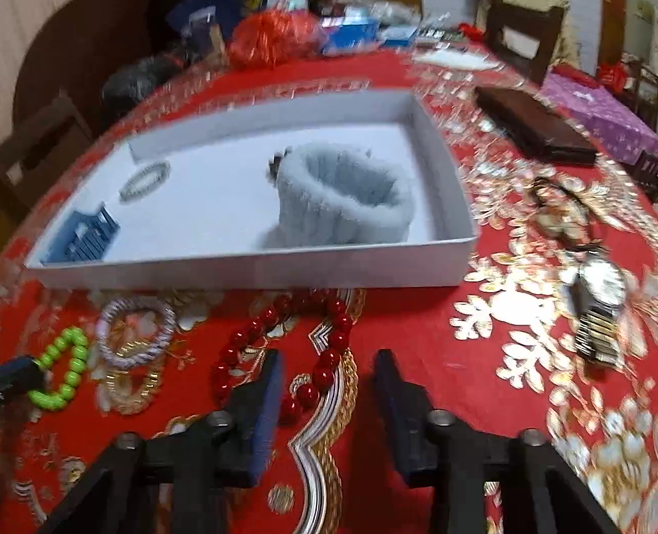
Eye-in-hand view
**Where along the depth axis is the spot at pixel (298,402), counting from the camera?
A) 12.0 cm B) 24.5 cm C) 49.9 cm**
A

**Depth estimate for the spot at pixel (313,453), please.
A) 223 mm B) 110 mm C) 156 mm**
B

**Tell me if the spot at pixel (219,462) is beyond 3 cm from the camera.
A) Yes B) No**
A

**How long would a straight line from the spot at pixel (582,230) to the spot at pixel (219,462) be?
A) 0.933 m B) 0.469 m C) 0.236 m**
C

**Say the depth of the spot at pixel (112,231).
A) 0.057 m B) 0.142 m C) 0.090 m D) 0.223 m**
D

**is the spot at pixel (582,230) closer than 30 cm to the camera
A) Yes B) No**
A

